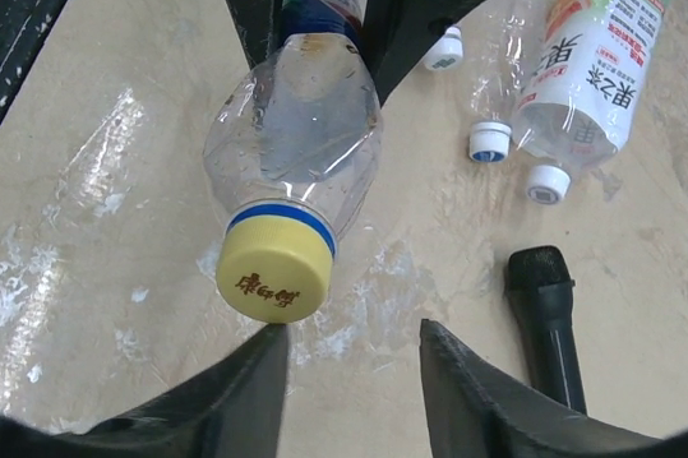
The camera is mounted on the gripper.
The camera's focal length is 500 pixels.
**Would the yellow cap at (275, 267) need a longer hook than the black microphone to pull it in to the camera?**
no

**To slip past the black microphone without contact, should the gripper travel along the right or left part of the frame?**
left

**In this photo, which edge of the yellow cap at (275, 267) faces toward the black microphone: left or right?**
right

